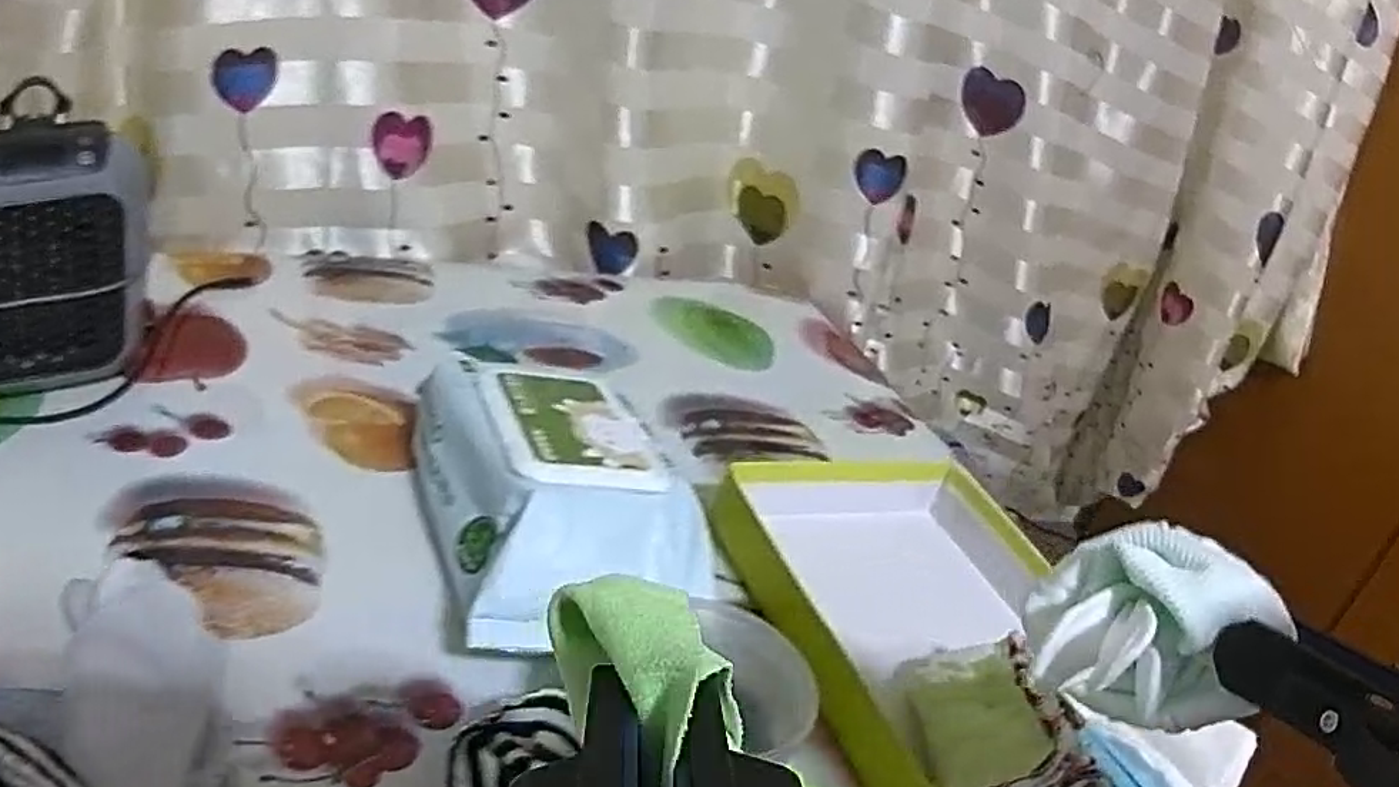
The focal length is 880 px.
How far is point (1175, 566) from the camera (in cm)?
19.0
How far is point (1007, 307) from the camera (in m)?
0.85
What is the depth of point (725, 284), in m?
0.71
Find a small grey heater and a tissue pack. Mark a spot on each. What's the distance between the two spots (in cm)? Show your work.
Small grey heater: at (37, 243), depth ≈ 32.5 cm
Tissue pack: at (544, 481), depth ≈ 31.4 cm
Gap in the image plane ≈ 26.5 cm
Depth gap = 32.5 - 31.4 = 1.1 cm
Straight-line distance = sqrt(gap in the image plane^2 + depth gap^2) = sqrt(26.5^2 + 1.1^2) = 26.5 cm
